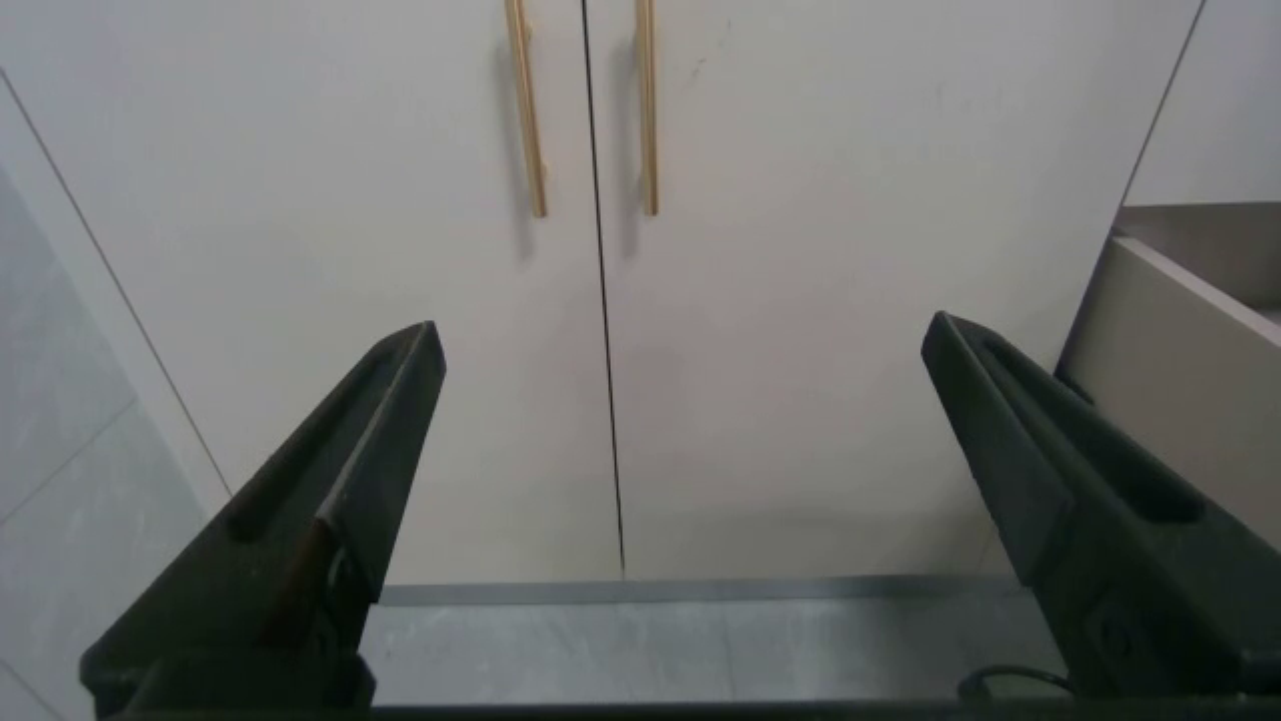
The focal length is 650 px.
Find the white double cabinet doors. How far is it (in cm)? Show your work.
Location: (803, 301)
Endpoints: (125, 292), (1081, 292)
Size in pixels = 1081 - 125 = 956 px
Physical size: about 75.6 cm
Depth = focal length * physical size / size in pixels = 650 * 75.6 / 956 = 51.4 cm
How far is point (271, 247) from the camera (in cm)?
48.1
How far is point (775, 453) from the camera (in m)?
0.61
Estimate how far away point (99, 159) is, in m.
0.44
